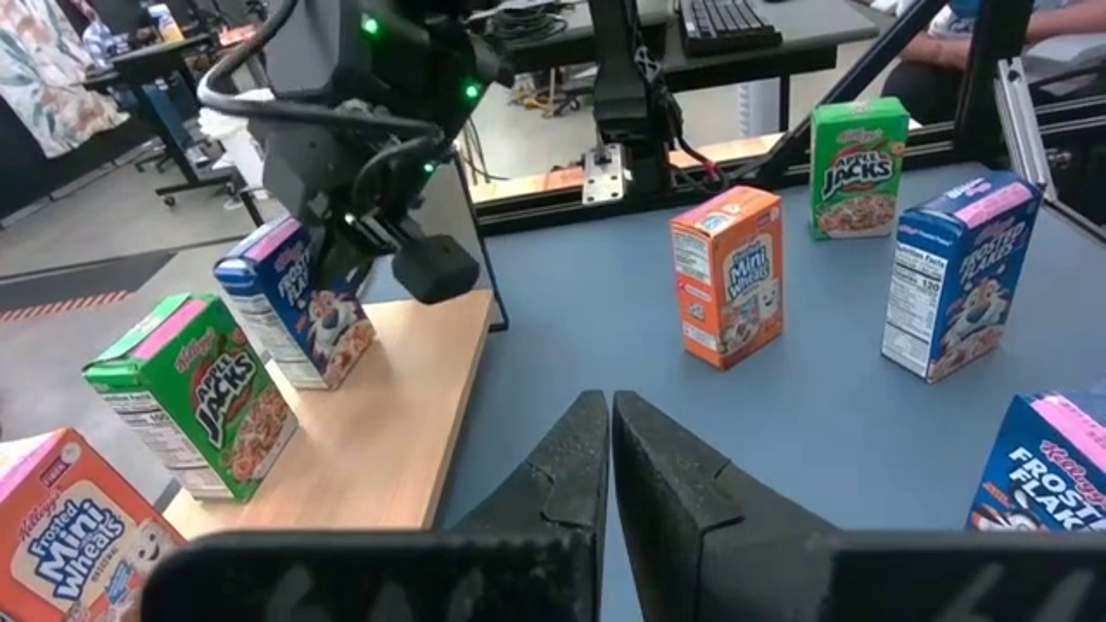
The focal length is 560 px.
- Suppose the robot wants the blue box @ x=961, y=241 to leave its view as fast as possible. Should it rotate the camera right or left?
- left
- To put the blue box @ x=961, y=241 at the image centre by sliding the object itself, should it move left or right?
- left
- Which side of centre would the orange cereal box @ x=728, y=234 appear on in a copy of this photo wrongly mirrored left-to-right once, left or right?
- left
